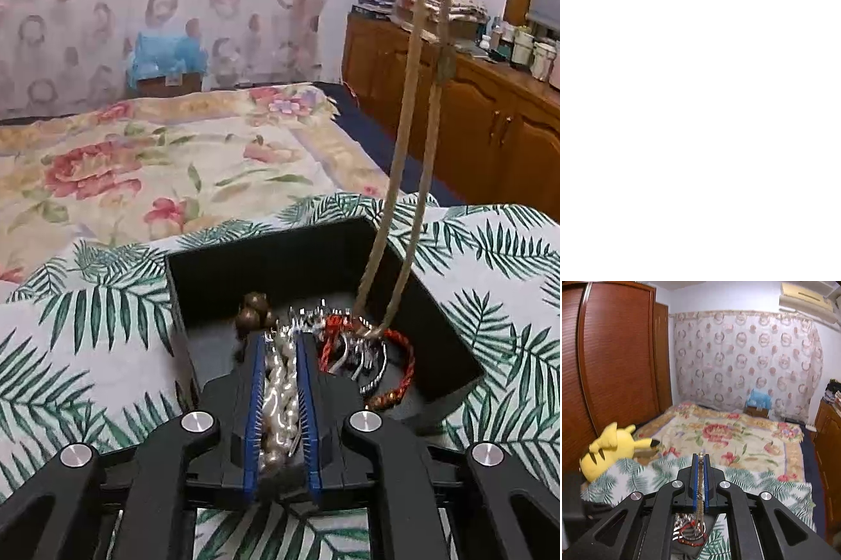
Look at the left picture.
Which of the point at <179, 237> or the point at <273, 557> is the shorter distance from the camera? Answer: point at <273, 557>
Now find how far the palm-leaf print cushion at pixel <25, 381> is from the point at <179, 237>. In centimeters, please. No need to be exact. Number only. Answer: 54
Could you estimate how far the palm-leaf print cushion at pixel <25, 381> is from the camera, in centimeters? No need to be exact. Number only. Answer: 20
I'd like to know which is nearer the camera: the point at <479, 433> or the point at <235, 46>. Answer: point at <479, 433>
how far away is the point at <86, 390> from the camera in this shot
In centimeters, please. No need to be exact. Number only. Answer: 21
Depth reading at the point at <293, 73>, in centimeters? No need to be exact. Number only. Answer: 187
